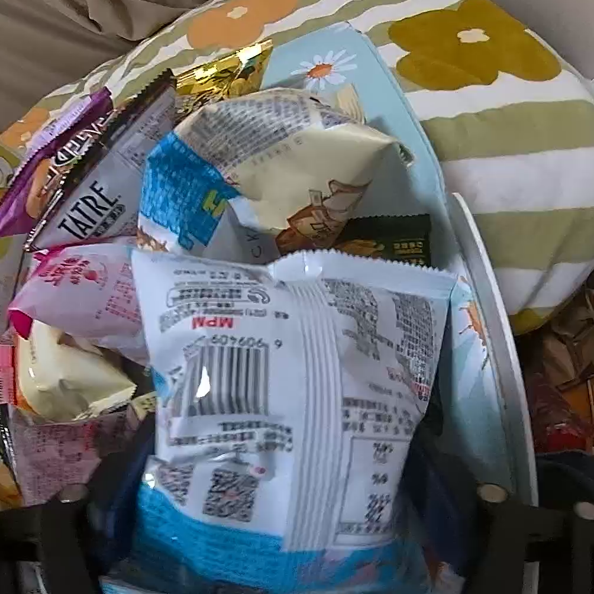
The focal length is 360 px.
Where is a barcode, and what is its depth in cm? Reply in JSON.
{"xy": [223, 380], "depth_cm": 8.1}
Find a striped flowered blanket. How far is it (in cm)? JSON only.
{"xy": [519, 134], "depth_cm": 33.3}
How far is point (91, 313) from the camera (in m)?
0.150
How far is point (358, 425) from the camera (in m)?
0.083
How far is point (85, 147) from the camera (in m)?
0.171
